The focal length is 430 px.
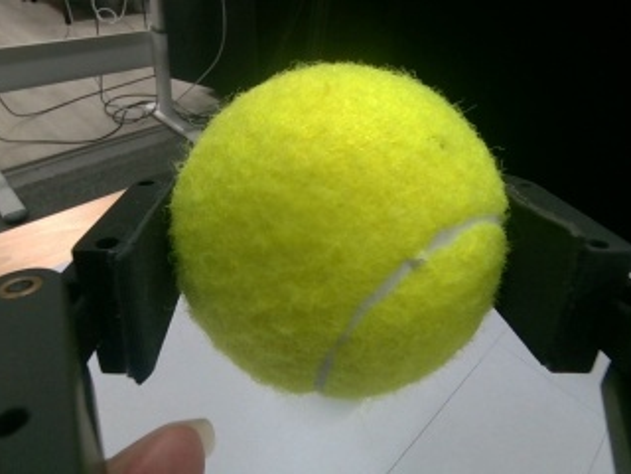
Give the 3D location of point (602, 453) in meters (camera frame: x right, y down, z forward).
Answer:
(0.198, 0.150, 0.301)

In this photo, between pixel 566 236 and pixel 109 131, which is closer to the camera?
pixel 566 236

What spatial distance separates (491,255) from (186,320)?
0.308 meters

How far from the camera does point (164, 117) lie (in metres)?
2.009

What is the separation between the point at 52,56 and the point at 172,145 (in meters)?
0.555

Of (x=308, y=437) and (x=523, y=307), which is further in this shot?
(x=308, y=437)

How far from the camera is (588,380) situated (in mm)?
348

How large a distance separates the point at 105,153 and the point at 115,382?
5.677 ft

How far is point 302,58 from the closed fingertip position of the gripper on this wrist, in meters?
1.657

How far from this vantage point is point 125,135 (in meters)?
1.910

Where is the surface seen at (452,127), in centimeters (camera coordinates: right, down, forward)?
(2.0, -1.6, 6.3)

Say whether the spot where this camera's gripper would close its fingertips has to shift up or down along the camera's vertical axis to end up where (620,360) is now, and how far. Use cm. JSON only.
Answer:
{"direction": "down", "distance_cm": 2.5}

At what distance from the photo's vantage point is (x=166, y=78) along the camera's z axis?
6.251ft

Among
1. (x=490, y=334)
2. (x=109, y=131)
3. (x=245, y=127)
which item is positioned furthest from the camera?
(x=109, y=131)

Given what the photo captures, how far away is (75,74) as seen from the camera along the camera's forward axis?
1.593 meters

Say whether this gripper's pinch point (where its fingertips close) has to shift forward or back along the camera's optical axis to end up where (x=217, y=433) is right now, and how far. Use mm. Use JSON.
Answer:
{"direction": "forward", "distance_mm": 163}

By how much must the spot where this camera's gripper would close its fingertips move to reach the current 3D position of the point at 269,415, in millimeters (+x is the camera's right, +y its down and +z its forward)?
(-32, 124, 177)

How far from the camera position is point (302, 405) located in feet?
0.964

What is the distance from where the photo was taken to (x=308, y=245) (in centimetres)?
5.5

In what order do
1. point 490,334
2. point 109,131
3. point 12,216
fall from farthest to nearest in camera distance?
point 109,131 → point 12,216 → point 490,334

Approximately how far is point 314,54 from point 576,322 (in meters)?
1.614

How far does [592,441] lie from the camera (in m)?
0.307

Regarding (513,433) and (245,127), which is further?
(513,433)

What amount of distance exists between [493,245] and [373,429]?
0.847 ft

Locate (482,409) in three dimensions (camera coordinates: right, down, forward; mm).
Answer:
(121, 125, 313)

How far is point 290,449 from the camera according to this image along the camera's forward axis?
270 millimetres

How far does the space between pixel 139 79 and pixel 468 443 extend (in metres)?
2.612
